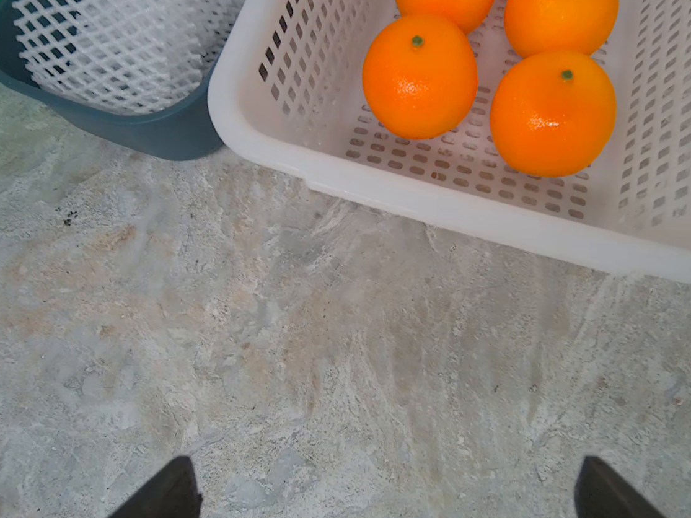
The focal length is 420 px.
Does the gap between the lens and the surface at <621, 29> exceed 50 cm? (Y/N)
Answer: N
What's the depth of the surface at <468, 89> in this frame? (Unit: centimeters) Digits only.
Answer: 25.6
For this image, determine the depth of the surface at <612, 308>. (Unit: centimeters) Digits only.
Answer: 25.8
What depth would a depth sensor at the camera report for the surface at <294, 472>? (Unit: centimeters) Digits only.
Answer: 25.5
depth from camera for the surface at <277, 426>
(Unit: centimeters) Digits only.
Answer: 26.3
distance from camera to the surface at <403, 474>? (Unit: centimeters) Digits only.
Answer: 24.7
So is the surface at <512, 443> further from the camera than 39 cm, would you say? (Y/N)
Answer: N
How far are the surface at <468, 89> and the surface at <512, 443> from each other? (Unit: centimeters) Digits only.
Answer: 20.3
